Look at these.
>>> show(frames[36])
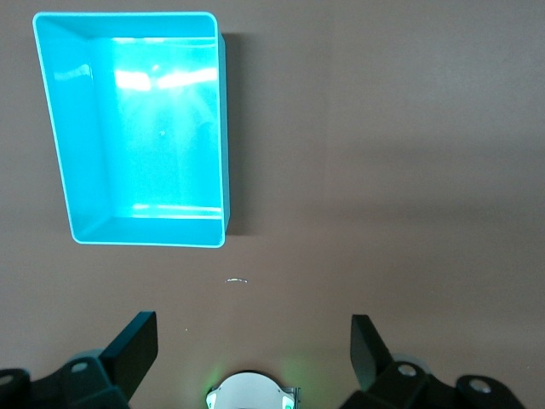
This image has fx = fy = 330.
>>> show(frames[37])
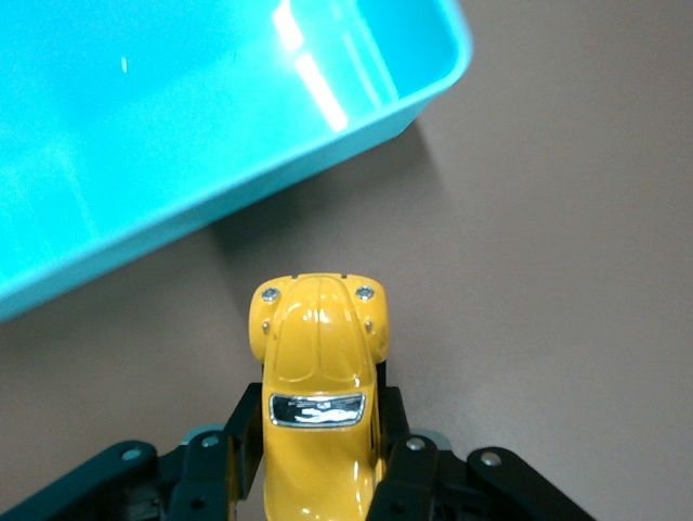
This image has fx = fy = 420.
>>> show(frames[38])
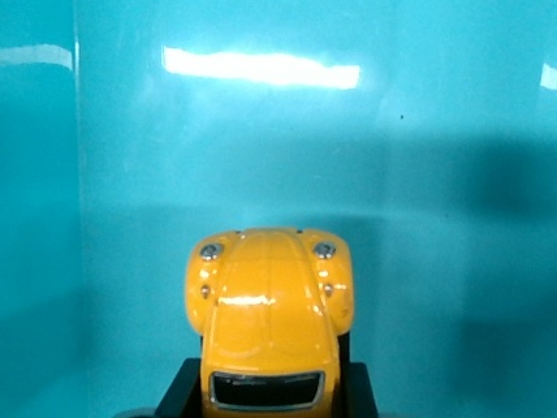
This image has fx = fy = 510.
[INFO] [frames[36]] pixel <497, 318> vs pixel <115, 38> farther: pixel <497, 318>
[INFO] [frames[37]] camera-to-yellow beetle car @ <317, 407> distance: 5 in
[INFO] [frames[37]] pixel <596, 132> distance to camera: 10 in
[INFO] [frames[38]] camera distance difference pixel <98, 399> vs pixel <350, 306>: 4 in
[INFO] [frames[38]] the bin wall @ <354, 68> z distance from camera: 8 in
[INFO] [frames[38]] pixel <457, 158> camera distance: 8 in
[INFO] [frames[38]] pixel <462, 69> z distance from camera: 8 in
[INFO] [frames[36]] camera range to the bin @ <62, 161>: 19 in
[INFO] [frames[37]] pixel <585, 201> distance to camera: 10 in
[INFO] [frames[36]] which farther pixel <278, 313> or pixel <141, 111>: pixel <278, 313>
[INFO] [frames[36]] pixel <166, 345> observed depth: 27 in
